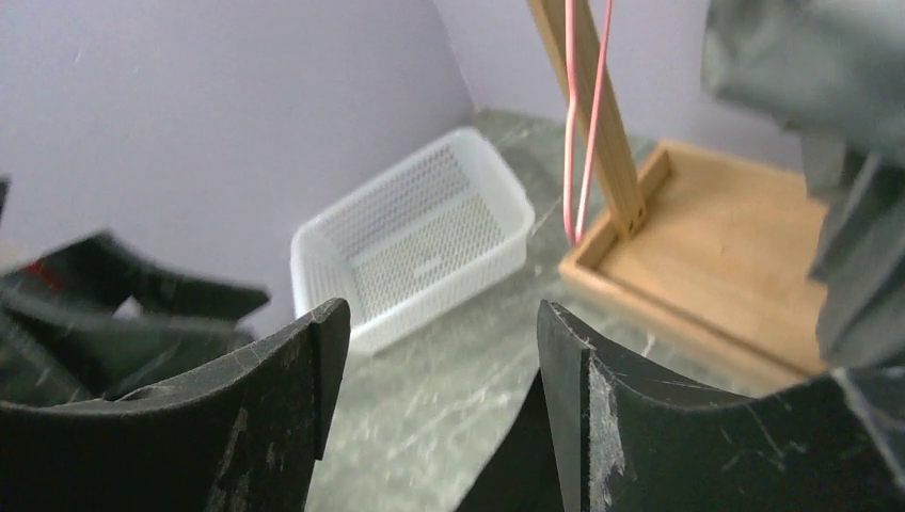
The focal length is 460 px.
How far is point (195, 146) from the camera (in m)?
0.616
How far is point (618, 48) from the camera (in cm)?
61.7
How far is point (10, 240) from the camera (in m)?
0.513
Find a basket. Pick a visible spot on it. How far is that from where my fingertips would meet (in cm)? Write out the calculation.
Where the fingertips would meet: pixel (442, 312), depth: about 14.9 cm
Basket: pixel (419, 240), depth: about 77.2 cm
Ahead = object depth - fingertip depth = 77.2 - 14.9 = 62.3 cm
Right of the fingertips: about -6.2 cm
Down from the fingertips: about -4.1 cm
Total distance = sqrt(ahead^2 + right^2 + down^2) = sqrt(62.3^2 + (-6.2)^2 + (-4.1)^2) = 62.7 cm
